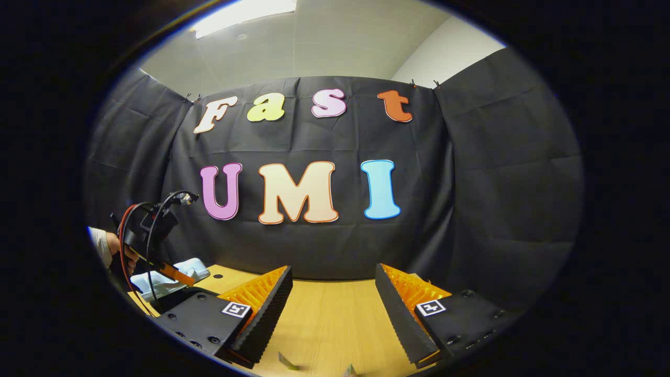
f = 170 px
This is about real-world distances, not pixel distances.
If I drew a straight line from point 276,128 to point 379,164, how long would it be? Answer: 56.4 cm
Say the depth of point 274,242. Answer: 69.1 cm
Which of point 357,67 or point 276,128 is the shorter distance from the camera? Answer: Point 276,128
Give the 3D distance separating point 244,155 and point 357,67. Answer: 203.0 cm
